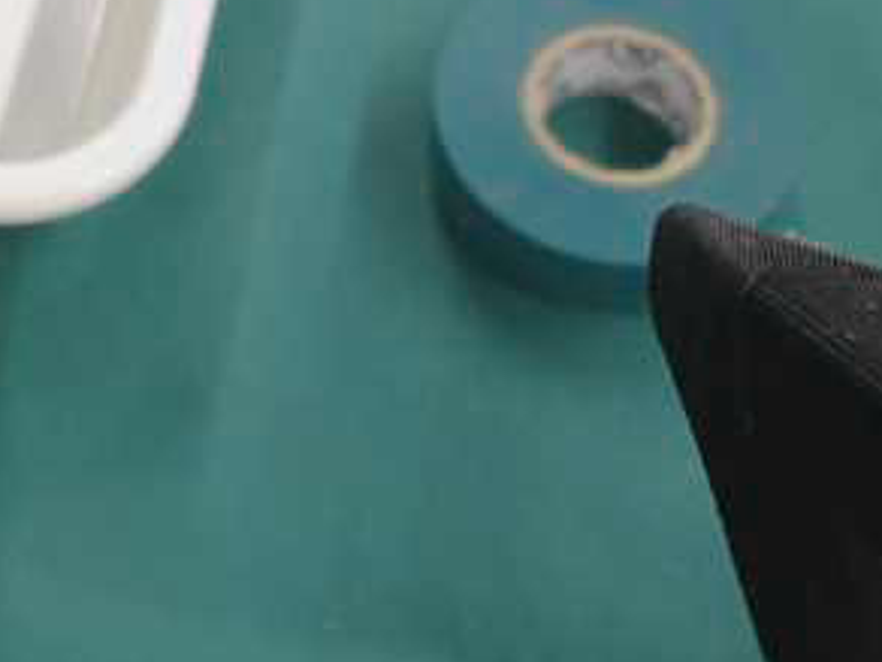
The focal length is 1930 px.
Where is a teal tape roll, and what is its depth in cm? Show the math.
Location: (560, 222)
Edge pixels: (436, 139), (792, 139)
Size in the image = 792 - 436 = 356 px
True size ≈ 6.8 cm
Distance from the camera = focal length · true size / size in the image = 1930 · 6.8 / 356 = 36.9 cm
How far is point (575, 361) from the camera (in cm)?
36.1
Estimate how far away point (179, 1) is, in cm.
34.9
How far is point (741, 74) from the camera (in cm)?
37.8
